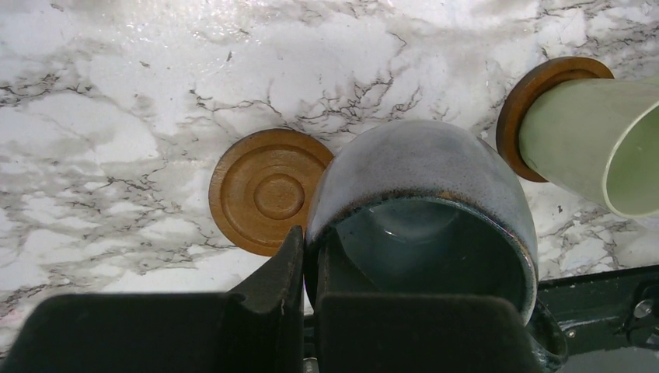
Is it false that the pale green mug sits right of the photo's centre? no
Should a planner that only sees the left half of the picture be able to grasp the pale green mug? no
